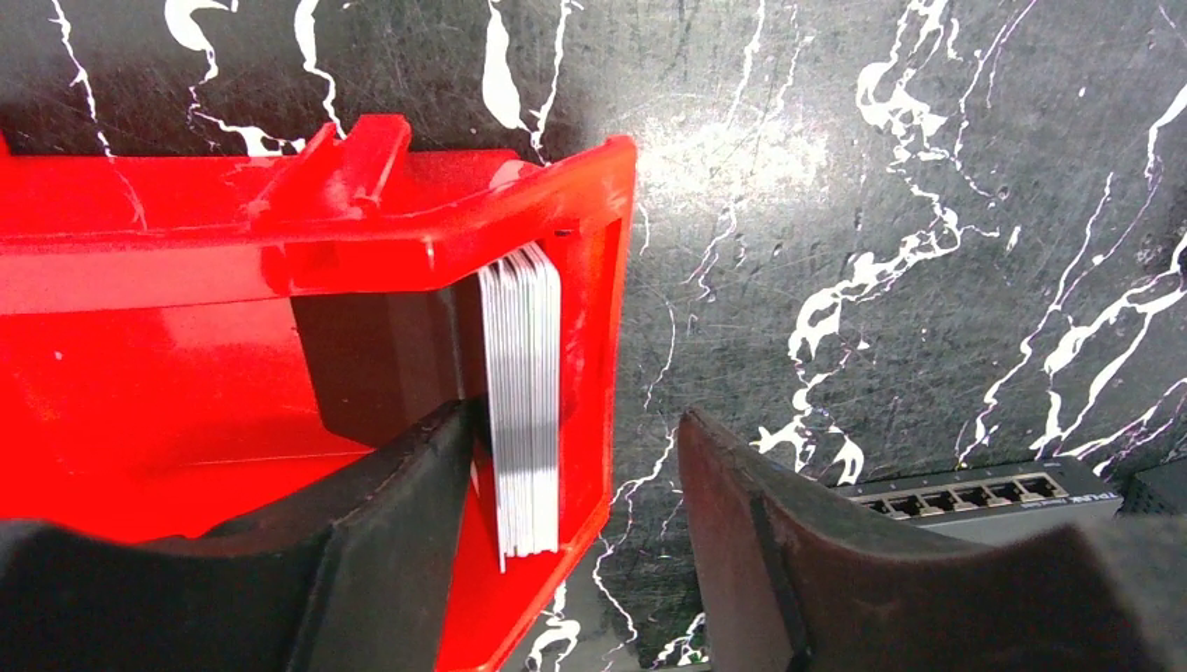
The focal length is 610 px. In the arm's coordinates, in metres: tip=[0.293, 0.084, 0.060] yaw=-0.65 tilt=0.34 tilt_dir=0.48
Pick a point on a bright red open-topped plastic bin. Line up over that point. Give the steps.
Bright red open-topped plastic bin: at (179, 259)
Going straight down, the gripper lands at: (552, 322)
Offset right in the image ≈ -0.058 m
Offset up in the image ≈ 0.061 m
Image right, in the arm's axes = (cos(yaw), sin(yaw)) = (cos(-0.65), sin(-0.65)) = (0.796, -0.605)
Image up, in the arm's axes = (-sin(yaw), cos(yaw)) = (0.605, 0.796)
Move = offset right × image right + offset up × image up = -0.058 × (0.796, -0.605) + 0.061 × (0.605, 0.796) = (-0.009, 0.084) m
Target = tip + move = (0.293, 0.084) + (-0.009, 0.084) = (0.284, 0.168) m
Length of the move = √((-0.009)² + 0.084²) = 0.084 m
Lined up before the move (within 0.02 m)? 0.084 ≥ 0.02, so no
